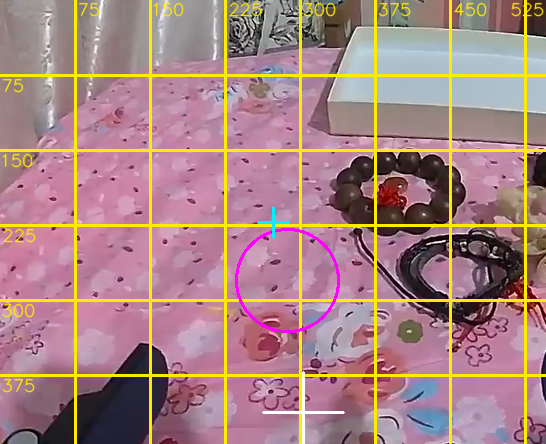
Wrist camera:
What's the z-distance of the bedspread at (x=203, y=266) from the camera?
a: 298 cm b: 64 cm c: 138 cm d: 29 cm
d
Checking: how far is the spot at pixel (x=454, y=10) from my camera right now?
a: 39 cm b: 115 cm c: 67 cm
b
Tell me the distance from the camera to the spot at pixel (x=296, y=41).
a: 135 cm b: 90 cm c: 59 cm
b
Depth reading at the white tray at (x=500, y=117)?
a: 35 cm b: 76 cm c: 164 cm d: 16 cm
a
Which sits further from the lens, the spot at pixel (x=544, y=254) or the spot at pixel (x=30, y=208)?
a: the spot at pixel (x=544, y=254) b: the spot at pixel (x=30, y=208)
b
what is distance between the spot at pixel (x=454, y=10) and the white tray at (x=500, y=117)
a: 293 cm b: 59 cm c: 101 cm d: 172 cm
c
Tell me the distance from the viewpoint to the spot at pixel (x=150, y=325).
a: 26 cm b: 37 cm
a
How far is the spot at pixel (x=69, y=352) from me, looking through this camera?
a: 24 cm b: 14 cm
a
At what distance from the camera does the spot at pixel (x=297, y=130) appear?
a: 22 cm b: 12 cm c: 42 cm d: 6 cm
c
